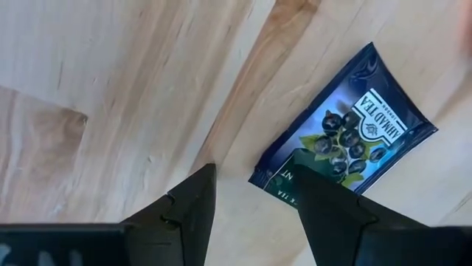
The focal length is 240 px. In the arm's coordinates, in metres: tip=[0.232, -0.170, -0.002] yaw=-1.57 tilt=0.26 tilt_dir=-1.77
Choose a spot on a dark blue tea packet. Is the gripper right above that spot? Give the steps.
Dark blue tea packet: pixel (346, 140)
Where the gripper would land: (259, 176)
Gap right in the picture ~ 0.035 m
Gap up in the picture ~ 0.018 m
Picture right, in the arm's axes = (cos(yaw), sin(yaw)) = (cos(-1.57), sin(-1.57)) = (0.001, -1.000)
Picture up, in the arm's axes = (-sin(yaw), cos(yaw)) = (1.000, 0.001)
Move = gap right * picture right + gap up * picture up = 0.035 * (0.001, -1.000) + 0.018 * (1.000, 0.001) = (0.018, -0.035) m
Target = tip + move = (0.232, -0.170) + (0.018, -0.035) = (0.250, -0.205) m
Distance to move = sqrt(0.018**2 + (-0.035)**2) = 0.039 m
Lined up (within 0.02 m)? 0.039 >= 0.02, so no
